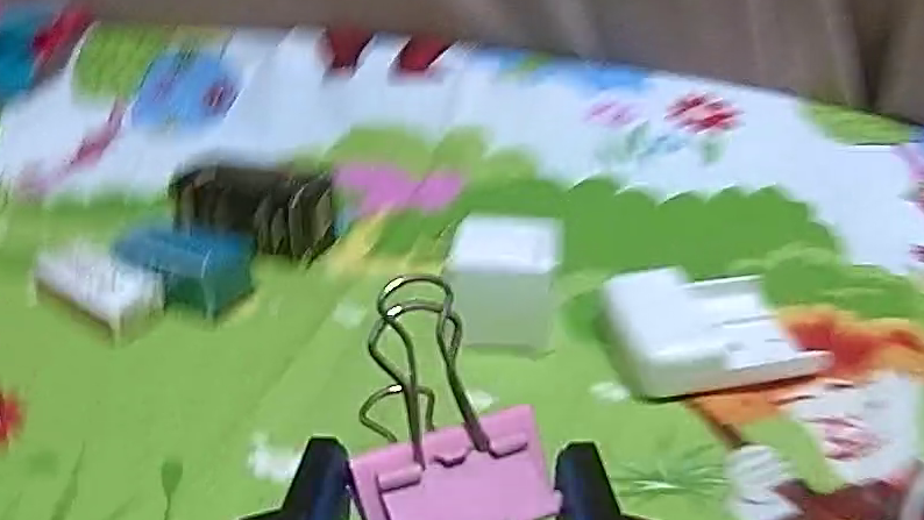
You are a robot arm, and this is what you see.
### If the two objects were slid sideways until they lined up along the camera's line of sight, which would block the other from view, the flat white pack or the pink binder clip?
the pink binder clip

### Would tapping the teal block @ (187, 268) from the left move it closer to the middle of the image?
yes

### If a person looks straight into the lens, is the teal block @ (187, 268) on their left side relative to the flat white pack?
no

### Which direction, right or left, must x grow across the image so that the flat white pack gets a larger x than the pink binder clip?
right

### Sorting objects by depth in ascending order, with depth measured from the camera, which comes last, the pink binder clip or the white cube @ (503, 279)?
the white cube

